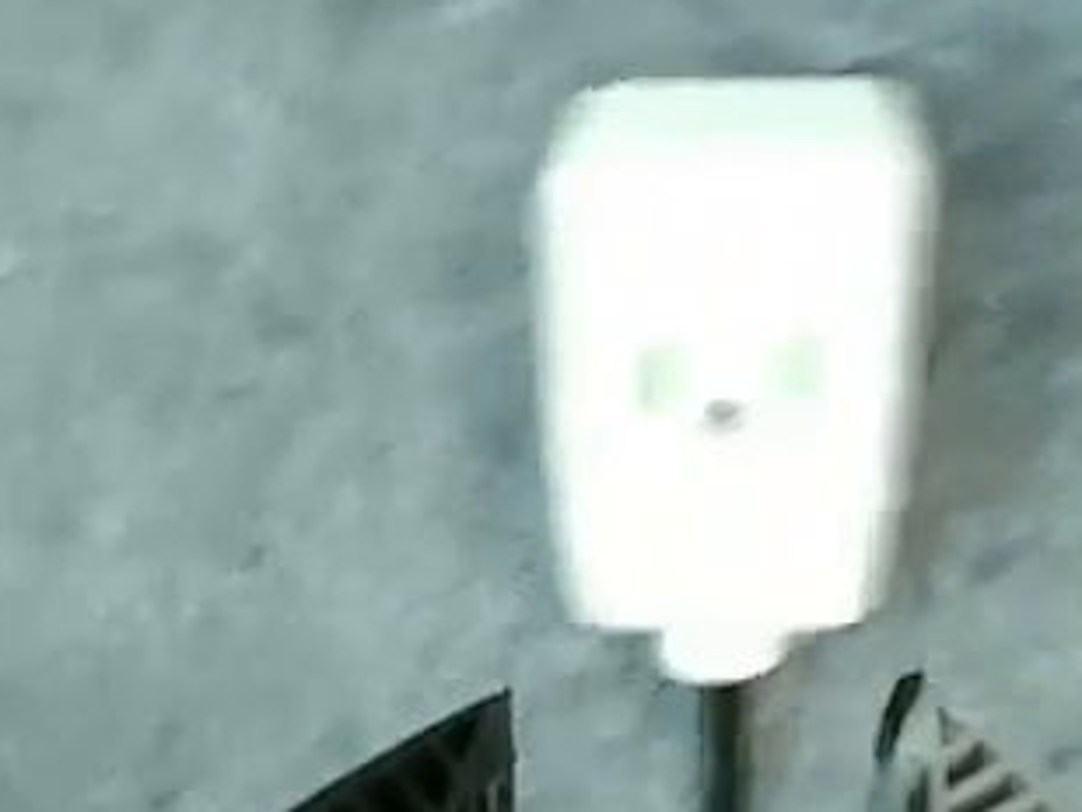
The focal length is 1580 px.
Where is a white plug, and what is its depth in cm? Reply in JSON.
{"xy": [737, 229], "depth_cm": 12.6}
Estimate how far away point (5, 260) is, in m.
0.159
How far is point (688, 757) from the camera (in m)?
0.175
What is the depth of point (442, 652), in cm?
17.2
